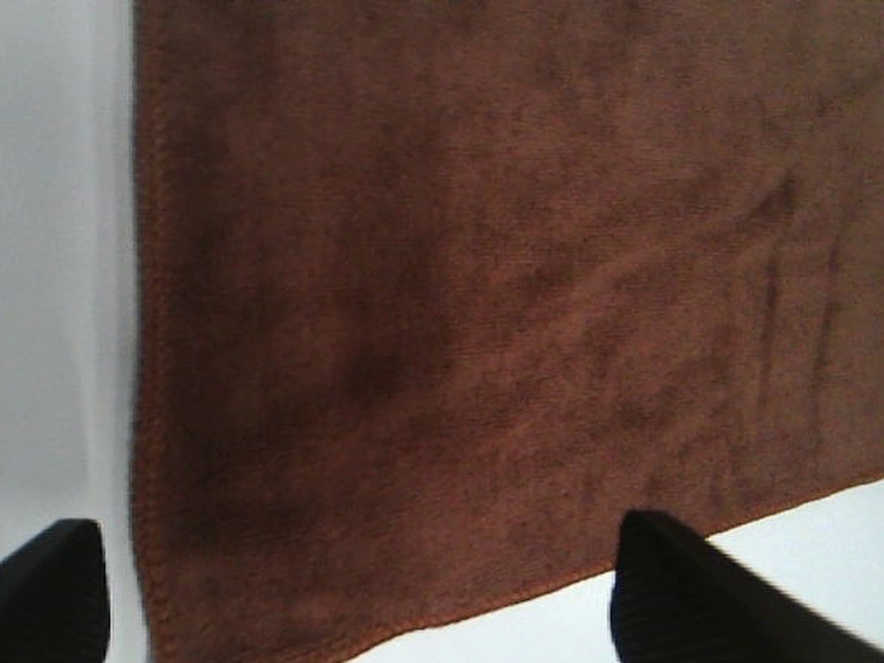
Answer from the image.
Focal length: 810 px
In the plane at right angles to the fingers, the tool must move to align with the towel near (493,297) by 0.03 metres right and 0.02 metres up.
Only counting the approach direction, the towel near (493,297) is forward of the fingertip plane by 0.07 metres.
